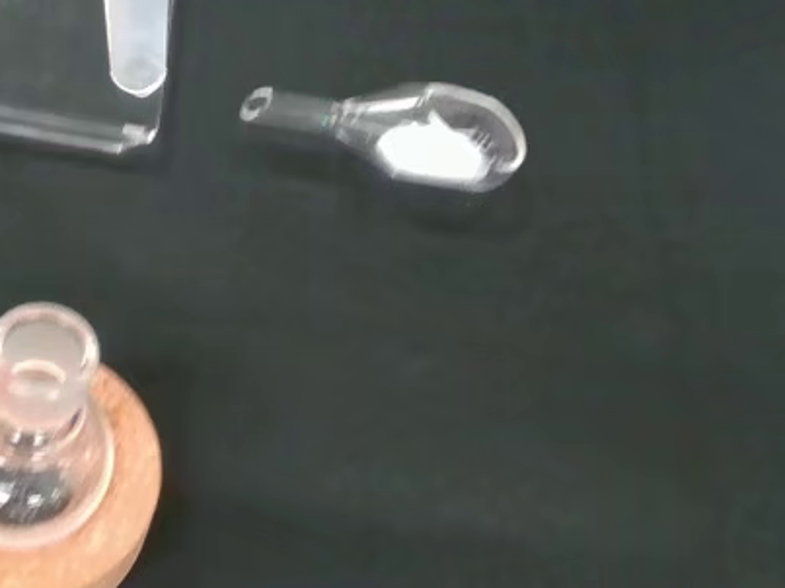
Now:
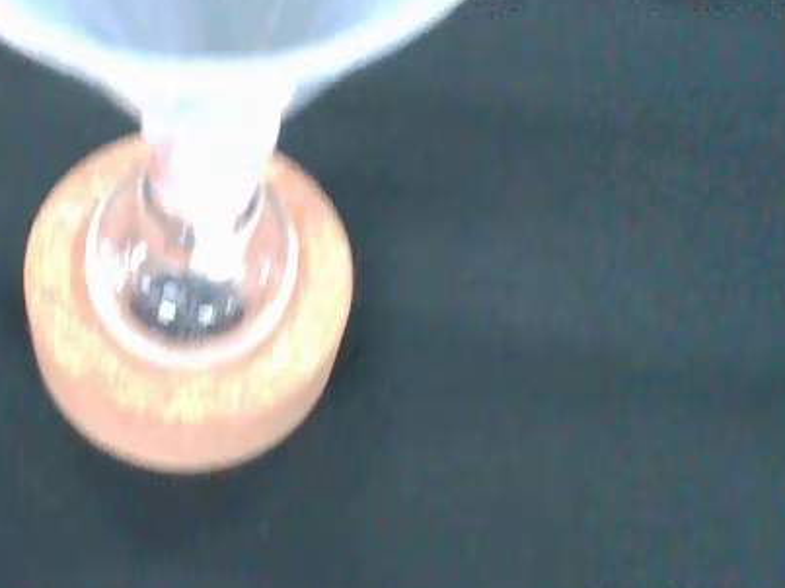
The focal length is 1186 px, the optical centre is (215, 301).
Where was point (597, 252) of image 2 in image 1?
[365, 439]
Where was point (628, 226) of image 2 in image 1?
[391, 417]
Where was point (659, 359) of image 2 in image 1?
[414, 532]
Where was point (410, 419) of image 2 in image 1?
[209, 587]
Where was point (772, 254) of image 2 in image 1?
[504, 441]
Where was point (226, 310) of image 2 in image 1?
[52, 499]
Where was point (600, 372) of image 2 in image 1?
[367, 544]
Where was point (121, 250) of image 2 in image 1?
out of view
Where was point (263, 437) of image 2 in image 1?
out of view
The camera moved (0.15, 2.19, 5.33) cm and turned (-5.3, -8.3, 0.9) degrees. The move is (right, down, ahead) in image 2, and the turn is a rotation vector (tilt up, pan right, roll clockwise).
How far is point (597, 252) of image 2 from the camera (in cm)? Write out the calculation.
In image 1: (365, 439)
Lens distortion: small
Without the rotation = (365, 439) rotated by (5.3, 8.3, -0.9) degrees = (544, 327)
Parallax in y = 327 - 252 = 75 px
Pixels from centre = 327 - 301 = 26 px
Depth = (focal length * move down - pixels from centre * move ahead) / parallax = (1186 * 2.19 - 26 * 5.33) / 75 = (2597.34 - 138.58) / 75 = 2458.76 / 75 = 32.8 cm
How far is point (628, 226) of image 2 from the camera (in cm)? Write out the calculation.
In image 1: (391, 417)
Lens distortion: small
Without the rotation = (391, 417) rotated by (5.3, 8.3, -0.9) degrees = (572, 305)
Parallax in y = 305 - 226 = 79 px
Pixels from centre = 305 - 301 = 4 px
Depth = (focal length * move down - pixels from centre * move ahead) / parallax = (1186 * 2.19 - 4 * 5.33) / 79 = (2597.34 - 21.32) / 79 = 2576.02 / 79 = 32.6 cm
